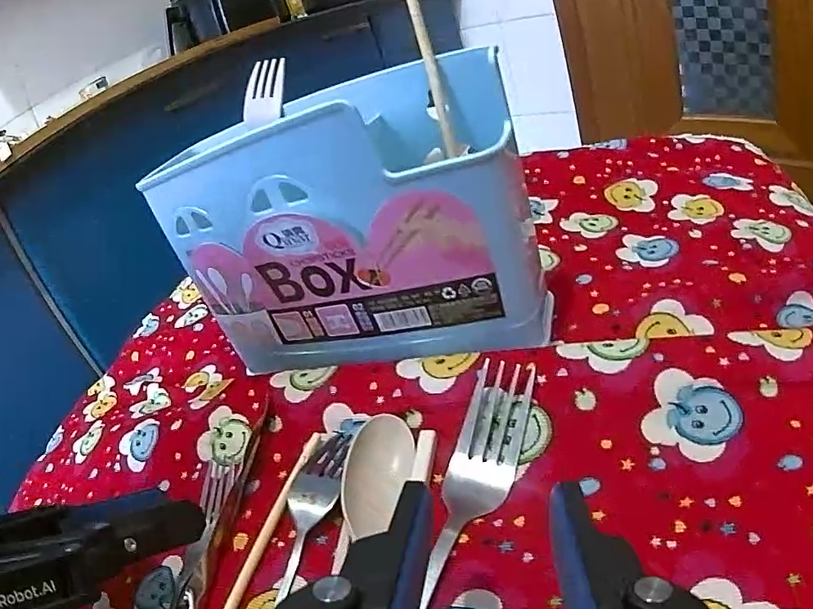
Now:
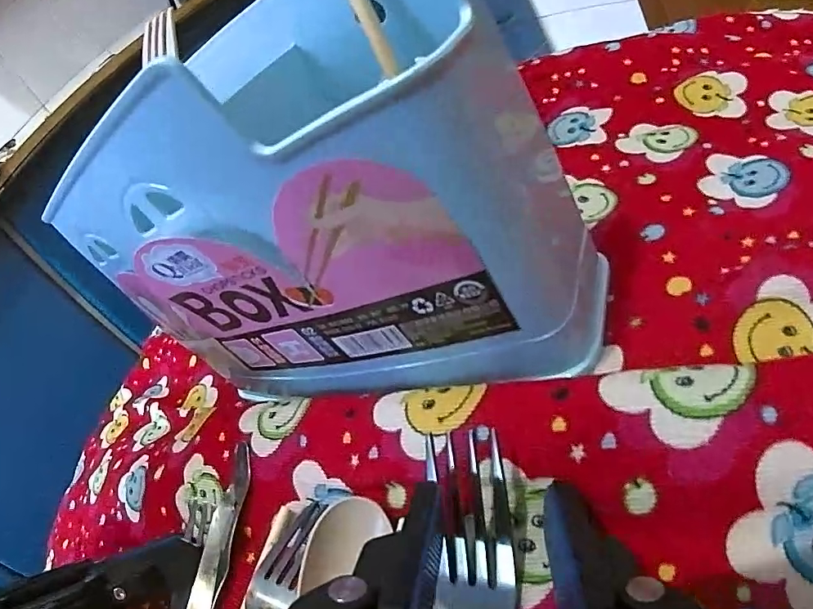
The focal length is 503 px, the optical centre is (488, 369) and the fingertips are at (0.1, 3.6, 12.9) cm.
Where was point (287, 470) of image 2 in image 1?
[318, 411]
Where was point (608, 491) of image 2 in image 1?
[563, 397]
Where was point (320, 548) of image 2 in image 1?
[360, 448]
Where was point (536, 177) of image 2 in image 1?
[525, 231]
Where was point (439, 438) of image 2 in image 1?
[450, 378]
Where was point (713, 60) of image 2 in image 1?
[635, 170]
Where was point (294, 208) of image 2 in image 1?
[391, 214]
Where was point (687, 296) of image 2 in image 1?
[606, 313]
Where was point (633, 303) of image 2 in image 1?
[570, 318]
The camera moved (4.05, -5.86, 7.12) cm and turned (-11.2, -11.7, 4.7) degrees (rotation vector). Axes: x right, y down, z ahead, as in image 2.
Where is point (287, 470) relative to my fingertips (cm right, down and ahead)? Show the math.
Match in image 1: (318, 411)
Lens distortion: significant, but it mostly cancels in the depth
Without the rotation = (318, 411) rotated by (11.2, 11.7, -4.7) degrees = (426, 322)
Parallax in y = 322 - 470 = -148 px
Pixels from centre = 322 - 369 = -47 px
Depth = (focal length * move down - pixels from centre * move ahead) / parallax = (503 * (-5.86) - (-47) * 7.12) / (-148) = (-2947.58 - (-334.64)) / (-148) = -2612.94 / (-148) = 17.7 cm
Right of the camera: about -7.6 cm
Down from the camera: about 3.8 cm
From the fingertips = (right, down, depth) - fingertips = (-7.6, 3.8, 17.7) - (0.1, 3.6, 12.9) = (-7.7, 0.2, 4.8) cm
Between the fingers? no
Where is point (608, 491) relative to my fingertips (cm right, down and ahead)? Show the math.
Match in image 1: (563, 397)
Lens distortion: small
Without the rotation = (563, 397) rotated by (11.2, 11.7, -4.7) degrees = (672, 286)
Parallax in y = 286 - 491 = -205 px
Pixels from centre = 286 - 369 = -83 px
Depth = (focal length * move down - pixels from centre * move ahead) / parallax = (503 * (-5.86) - (-83) * 7.12) / (-205) = (-2947.58 - (-590.96)) / (-205) = -2356.62 / (-205) = 11.5 cm
Right of the camera: about 2.9 cm
Down from the camera: about 2.9 cm
From the fingertips = (right, down, depth) - fingertips = (2.9, 2.9, 11.5) - (0.1, 3.6, 12.9) = (2.8, -0.7, -1.4) cm
Between the fingers? maybe
